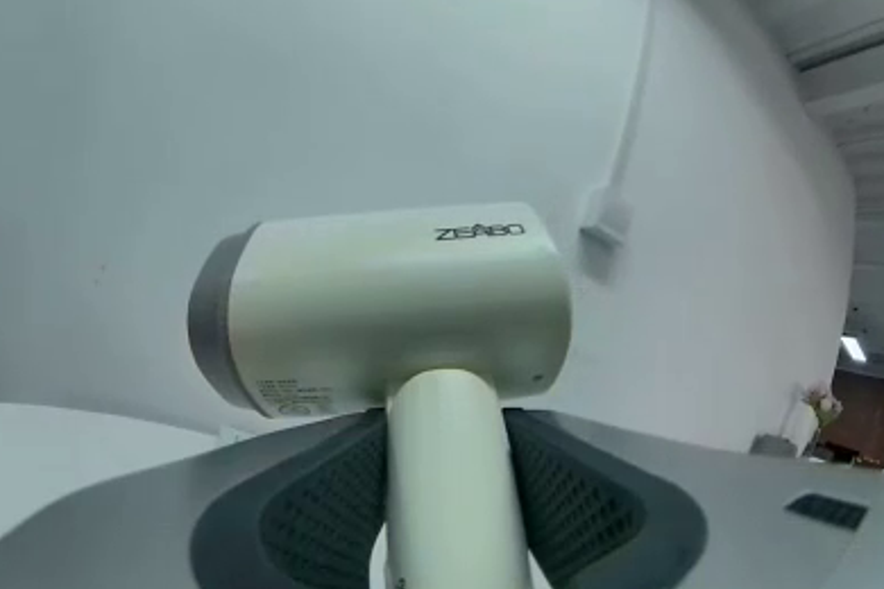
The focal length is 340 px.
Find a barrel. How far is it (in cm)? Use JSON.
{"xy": [393, 311], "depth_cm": 9.1}
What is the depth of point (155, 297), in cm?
41.4
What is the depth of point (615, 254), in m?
0.64
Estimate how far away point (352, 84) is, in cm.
50.3
